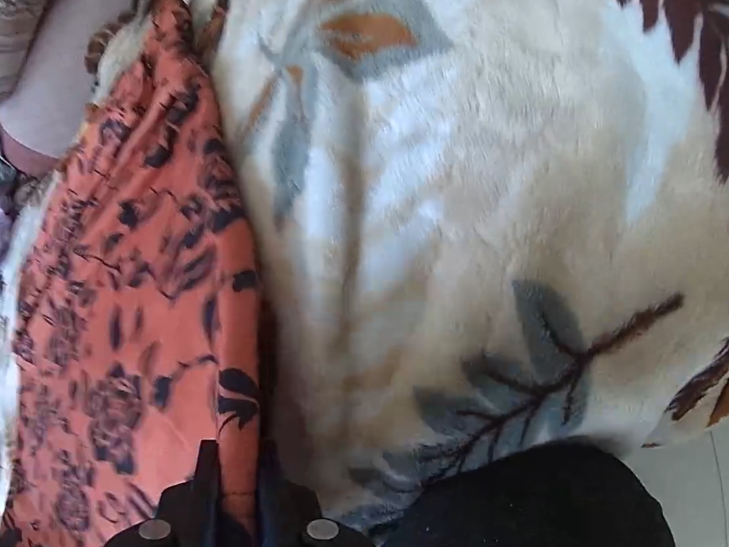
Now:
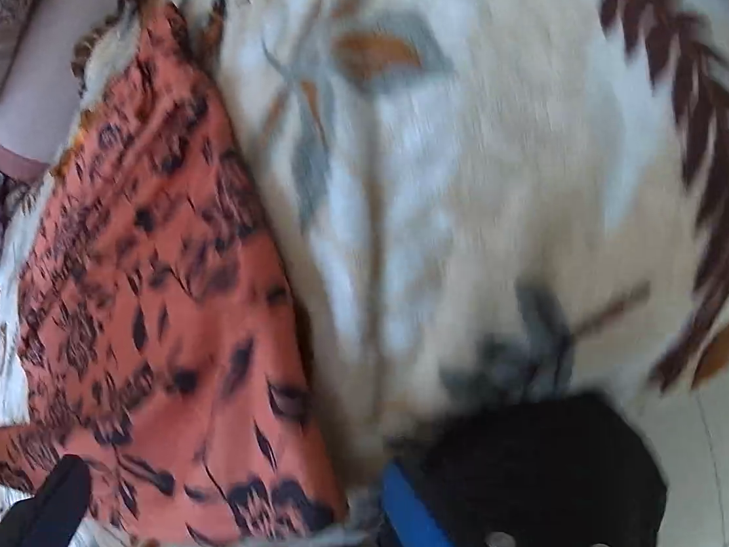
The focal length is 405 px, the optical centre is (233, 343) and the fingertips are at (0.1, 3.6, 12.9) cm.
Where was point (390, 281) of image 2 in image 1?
[365, 281]
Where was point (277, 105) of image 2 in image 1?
[265, 93]
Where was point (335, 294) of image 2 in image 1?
[306, 296]
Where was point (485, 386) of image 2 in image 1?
[475, 414]
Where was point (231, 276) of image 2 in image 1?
[203, 275]
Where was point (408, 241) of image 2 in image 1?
[388, 236]
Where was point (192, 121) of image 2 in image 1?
[183, 114]
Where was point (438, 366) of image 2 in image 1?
[416, 386]
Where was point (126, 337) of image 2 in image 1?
[103, 336]
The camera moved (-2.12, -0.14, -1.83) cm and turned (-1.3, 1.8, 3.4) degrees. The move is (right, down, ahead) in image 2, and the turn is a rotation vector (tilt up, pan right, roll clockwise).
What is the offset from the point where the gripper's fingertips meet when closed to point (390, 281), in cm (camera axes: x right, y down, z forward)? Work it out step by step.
Same point in image 1: (365, 281)
Lens distortion: too large to triangulate
Estimated depth ≈ 13.9 cm
Right of the camera ≈ 5.7 cm
Down from the camera ≈ -2.3 cm
From the fingertips = (right, down, depth) − fingertips = (5.7, -2.3, 13.9) − (0.1, 3.6, 12.9) = (5.6, -5.9, 1.0) cm
Between the fingers? no
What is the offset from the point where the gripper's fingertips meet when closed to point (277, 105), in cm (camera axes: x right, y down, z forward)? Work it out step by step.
Same point in image 1: (265, 93)
Lens distortion: too large to triangulate
Estimated depth ≈ 19.0 cm
Right of the camera ≈ 2.4 cm
Down from the camera ≈ -12.8 cm
From the fingertips = (right, down, depth) − fingertips = (2.4, -12.8, 19.0) − (0.1, 3.6, 12.9) = (2.3, -16.4, 6.1) cm
Between the fingers? no
